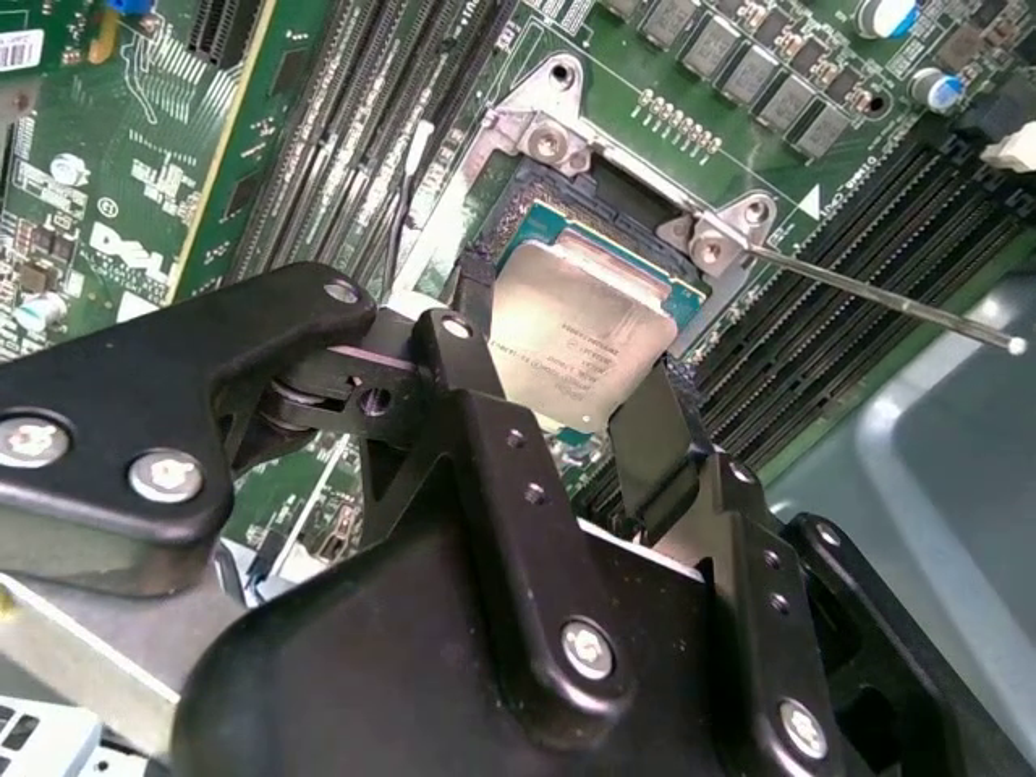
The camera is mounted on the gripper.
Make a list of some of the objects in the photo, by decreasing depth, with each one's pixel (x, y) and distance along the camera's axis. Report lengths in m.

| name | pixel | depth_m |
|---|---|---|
| cylindrical capacitor | [39, 313] | 0.174 |
| cylindrical capacitor | [67, 169] | 0.157 |
| green motherboard | [172, 151] | 0.155 |
| cylindrical capacitor | [938, 91] | 0.129 |
| white plastic connector | [1017, 152] | 0.125 |

